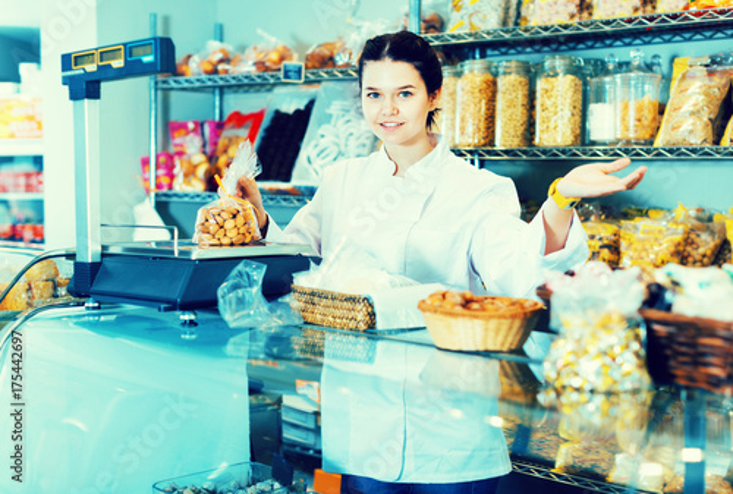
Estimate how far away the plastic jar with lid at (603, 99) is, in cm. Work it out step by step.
Edges: (607, 54), (603, 144)
Real size ≈ 29.8 cm
Size in pixels = √((607 − 603)² + (144 − 54)²) = 90 px
Focal length ≈ 760 px
Distance = focal length × real size / size in pixels = 760 × 29.8 / 90 = 251.6 cm
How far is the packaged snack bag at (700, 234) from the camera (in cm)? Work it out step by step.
Edges: (700, 208), (700, 266)
Real size ≈ 18.0 cm
Size in pixels = 266 − 208 = 58 px
Distance = focal length × real size / size in pixels = 760 × 18.0 / 58 = 235.9 cm
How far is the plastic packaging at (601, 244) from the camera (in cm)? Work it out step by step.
Edges: (610, 223), (611, 267)
Real size ≈ 14.0 cm
Size in pixels = √((611 − 610)² + (267 − 223)²) = 44 px
Distance = focal length × real size / size in pixels = 760 × 14.0 / 44 = 241.8 cm
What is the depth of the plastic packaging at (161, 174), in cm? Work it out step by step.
Edges: (158, 152), (158, 191)
Real size ≈ 19.0 cm
Size in pixels = 191 − 152 = 39 px
Distance = focal length × real size / size in pixels = 760 × 19.0 / 39 = 370.3 cm
